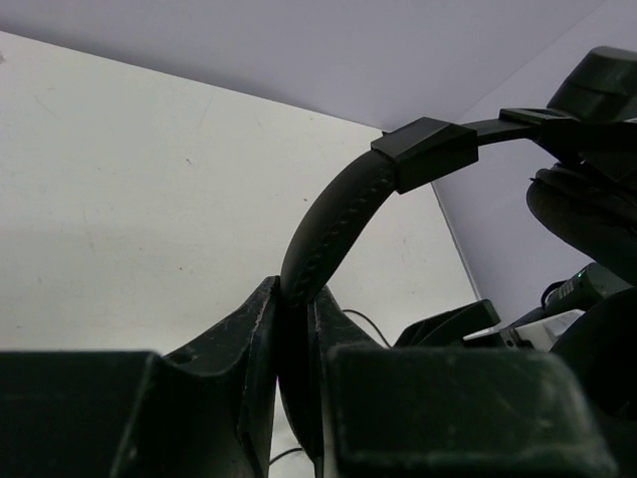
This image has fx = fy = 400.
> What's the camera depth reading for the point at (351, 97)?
81.4 cm
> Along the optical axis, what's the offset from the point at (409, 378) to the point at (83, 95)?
50.4 cm
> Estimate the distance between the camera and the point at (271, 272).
58.6 cm
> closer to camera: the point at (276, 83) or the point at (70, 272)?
the point at (70, 272)
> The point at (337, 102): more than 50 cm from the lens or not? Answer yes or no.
yes
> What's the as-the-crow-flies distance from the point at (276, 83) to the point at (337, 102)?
14.4 cm
